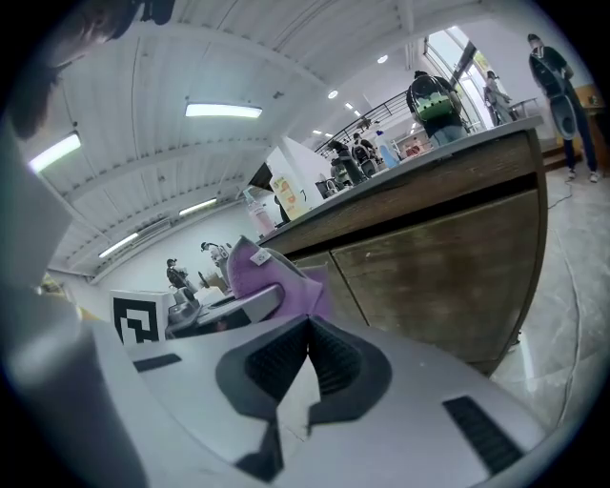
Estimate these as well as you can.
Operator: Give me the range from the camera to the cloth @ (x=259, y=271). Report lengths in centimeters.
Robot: 18.0 cm
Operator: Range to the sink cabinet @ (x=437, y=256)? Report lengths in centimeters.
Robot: 18.3 cm
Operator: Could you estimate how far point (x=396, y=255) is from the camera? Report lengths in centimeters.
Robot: 22.6 cm
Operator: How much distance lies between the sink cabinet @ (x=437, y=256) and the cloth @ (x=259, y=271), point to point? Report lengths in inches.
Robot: 10.6 in
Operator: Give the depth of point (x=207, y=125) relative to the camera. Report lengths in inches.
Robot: 68.4 in
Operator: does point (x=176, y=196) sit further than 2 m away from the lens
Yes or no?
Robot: yes
